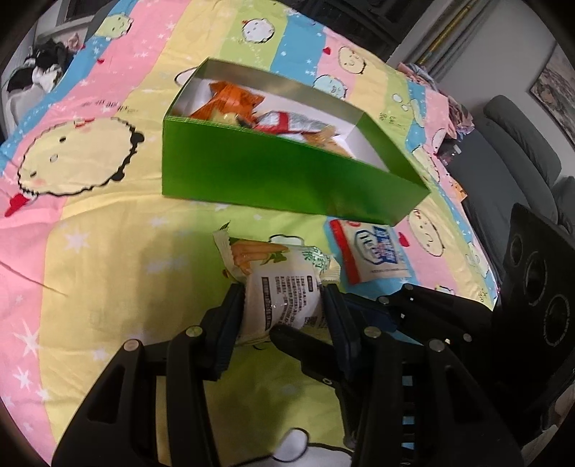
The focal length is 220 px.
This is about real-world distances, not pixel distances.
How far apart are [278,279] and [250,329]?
0.028 m

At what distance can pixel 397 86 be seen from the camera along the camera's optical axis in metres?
0.522

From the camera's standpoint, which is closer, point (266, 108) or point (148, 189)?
point (148, 189)

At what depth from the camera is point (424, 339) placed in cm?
10.6

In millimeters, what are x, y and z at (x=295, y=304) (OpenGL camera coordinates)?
(3, -33, -102)

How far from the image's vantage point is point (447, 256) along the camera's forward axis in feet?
1.014

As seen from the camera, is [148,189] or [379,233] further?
[379,233]

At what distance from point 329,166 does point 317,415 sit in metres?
0.178

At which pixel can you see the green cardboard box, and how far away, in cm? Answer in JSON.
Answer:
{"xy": [280, 172], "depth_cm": 15.8}

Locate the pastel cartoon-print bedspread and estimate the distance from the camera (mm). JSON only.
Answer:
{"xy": [108, 273], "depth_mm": 106}

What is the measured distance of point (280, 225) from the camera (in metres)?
0.193

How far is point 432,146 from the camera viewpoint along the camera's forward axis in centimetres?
67.3

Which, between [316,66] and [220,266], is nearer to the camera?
[220,266]

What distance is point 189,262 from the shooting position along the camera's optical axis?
0.140 m

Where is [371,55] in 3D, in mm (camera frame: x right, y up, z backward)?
(262, 567, -485)

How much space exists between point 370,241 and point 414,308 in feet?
0.341

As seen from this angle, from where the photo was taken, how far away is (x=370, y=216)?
0.761 feet

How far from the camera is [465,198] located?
645 millimetres

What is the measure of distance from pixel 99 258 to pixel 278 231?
0.145 meters
